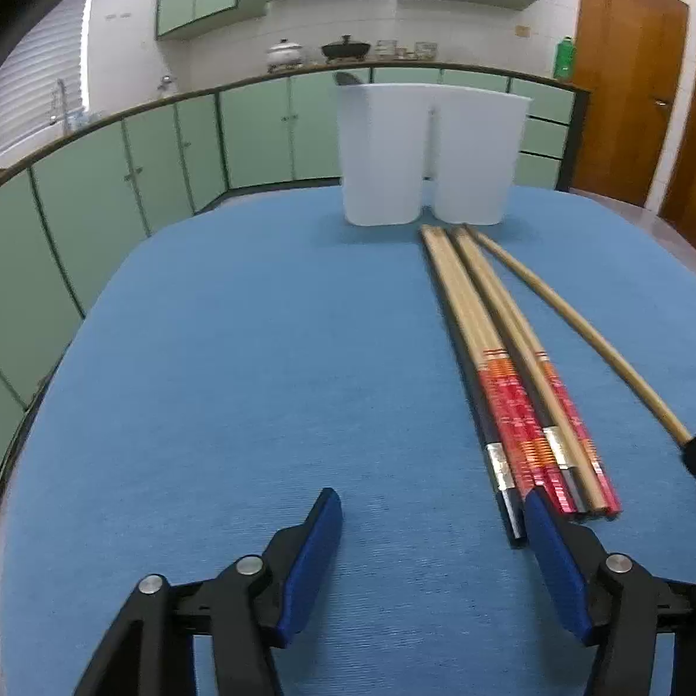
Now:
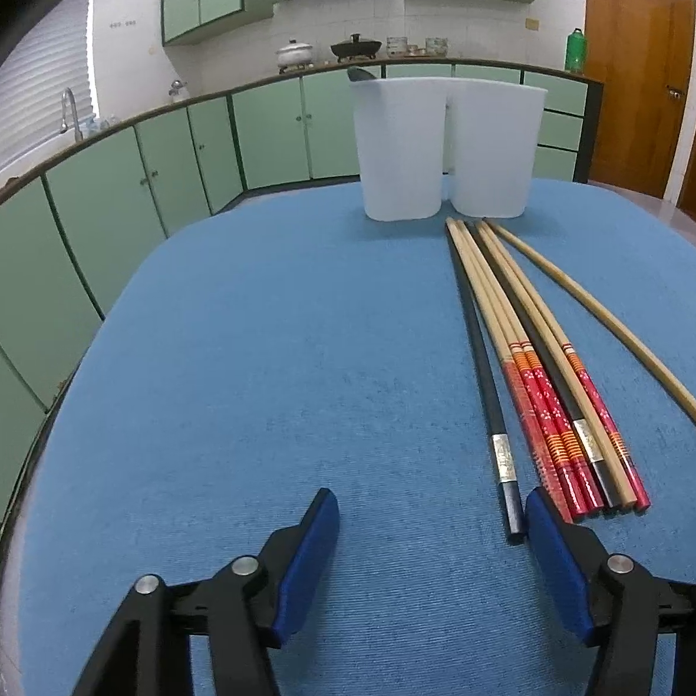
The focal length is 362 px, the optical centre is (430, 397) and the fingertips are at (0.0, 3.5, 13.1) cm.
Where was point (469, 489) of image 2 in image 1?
[440, 494]
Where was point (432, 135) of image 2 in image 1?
[415, 140]
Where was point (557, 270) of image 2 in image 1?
[534, 277]
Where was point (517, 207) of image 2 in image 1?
[496, 214]
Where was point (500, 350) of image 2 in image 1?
[474, 357]
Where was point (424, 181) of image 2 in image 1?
[404, 186]
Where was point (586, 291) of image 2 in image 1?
[561, 298]
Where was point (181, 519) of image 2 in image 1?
[157, 521]
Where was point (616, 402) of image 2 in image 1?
[588, 409]
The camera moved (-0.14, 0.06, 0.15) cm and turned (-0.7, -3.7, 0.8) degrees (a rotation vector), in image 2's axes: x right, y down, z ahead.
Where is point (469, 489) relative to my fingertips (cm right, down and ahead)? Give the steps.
In image 1: (440, 494)
Lens distortion: small
Without the rotation = (440, 494) rotated by (0.7, 3.7, -0.8) degrees = (465, 489)
Shift in x = 465 - 469 = -4 px, too small to triangulate
Depth: about 13.0 cm
Right of the camera = (x - centre x) * depth / focal length = (469 - 430) * 13.0 / 362 = 1.4 cm
Down from the camera = (y - centre y) * depth / focal length = (489 - 397) * 13.0 / 362 = 3.3 cm
From the fingertips = (right, down, depth) - fingertips = (1.4, 3.3, 13.0) - (0.0, 3.5, 13.1) = (1.4, -0.2, -0.1) cm
If I closed now, would that point be between the fingertips? yes
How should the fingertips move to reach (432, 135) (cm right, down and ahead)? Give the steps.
In image 1: (415, 140)
Lens distortion: too large to triangulate
Depth: about 21.5 cm
Right of the camera: about 0.2 cm
Down from the camera: about -19.4 cm
From the fingertips = (right, down, depth) - fingertips = (0.2, -19.4, 21.5) - (0.0, 3.5, 13.1) = (0.2, -22.9, 8.4) cm
If I closed now, would that point be between the fingertips? no
